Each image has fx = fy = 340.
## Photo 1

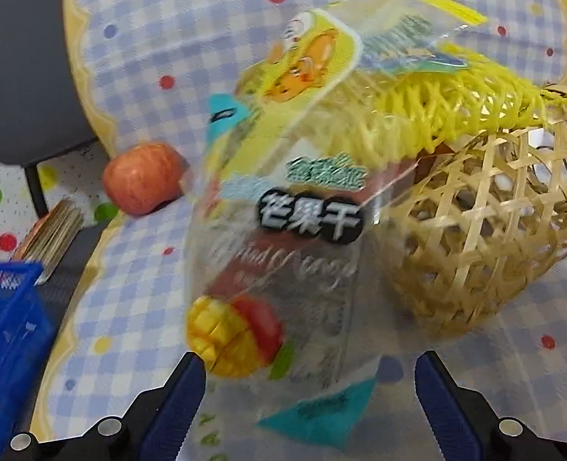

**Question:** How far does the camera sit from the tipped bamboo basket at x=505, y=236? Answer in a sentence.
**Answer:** The tipped bamboo basket at x=505, y=236 lies at roughly 11.1 cm from the camera.

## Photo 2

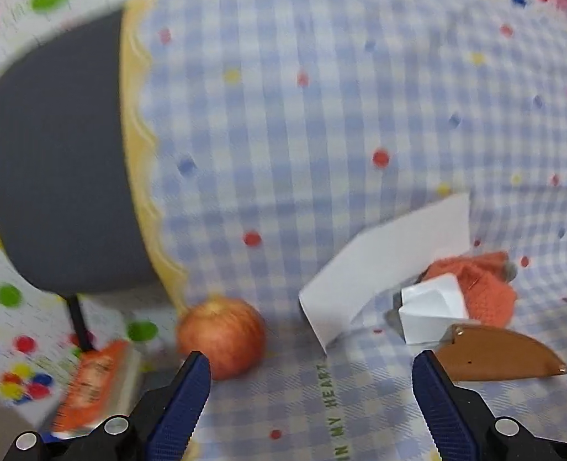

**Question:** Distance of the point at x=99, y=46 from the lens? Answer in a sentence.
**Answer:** The point at x=99, y=46 appears at a camera distance of 24.4 cm.

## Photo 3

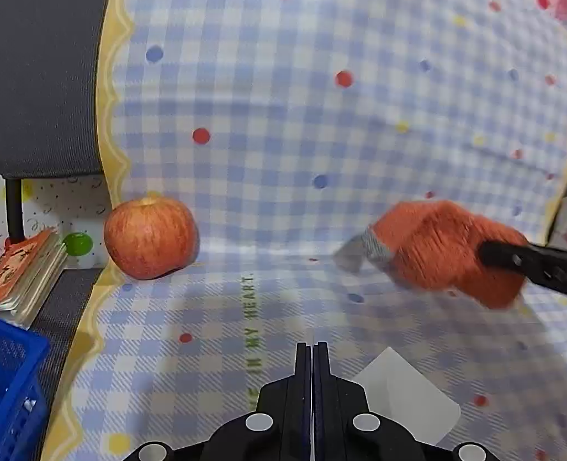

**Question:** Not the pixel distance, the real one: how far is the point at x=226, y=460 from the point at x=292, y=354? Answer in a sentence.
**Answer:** The vector from the point at x=226, y=460 to the point at x=292, y=354 has a length of 16.2 cm.

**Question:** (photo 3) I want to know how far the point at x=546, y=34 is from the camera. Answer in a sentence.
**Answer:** The distance from the camera to the point at x=546, y=34 is 29.6 cm.

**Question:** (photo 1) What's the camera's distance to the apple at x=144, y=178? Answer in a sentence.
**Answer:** The z-distance from the camera to the apple at x=144, y=178 is 29.4 cm.

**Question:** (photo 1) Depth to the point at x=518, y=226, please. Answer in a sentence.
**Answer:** The point at x=518, y=226 sits 11.0 cm from the camera.

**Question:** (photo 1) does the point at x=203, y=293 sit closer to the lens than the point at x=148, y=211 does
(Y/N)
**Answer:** Y

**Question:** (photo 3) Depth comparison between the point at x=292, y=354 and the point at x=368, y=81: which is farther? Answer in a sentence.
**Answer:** Of the point at x=292, y=354 and the point at x=368, y=81, the one with the larger depth is the point at x=368, y=81.

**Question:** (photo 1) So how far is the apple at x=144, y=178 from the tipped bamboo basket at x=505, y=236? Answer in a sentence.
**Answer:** The Euclidean distance from the apple at x=144, y=178 to the tipped bamboo basket at x=505, y=236 measures 28.5 cm.

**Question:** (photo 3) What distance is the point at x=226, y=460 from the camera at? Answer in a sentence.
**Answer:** The point at x=226, y=460 is at a depth of 5.9 cm.

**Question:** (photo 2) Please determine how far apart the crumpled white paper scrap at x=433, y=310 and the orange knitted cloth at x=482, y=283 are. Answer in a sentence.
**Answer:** From the crumpled white paper scrap at x=433, y=310 to the orange knitted cloth at x=482, y=283 it is 6.3 cm.

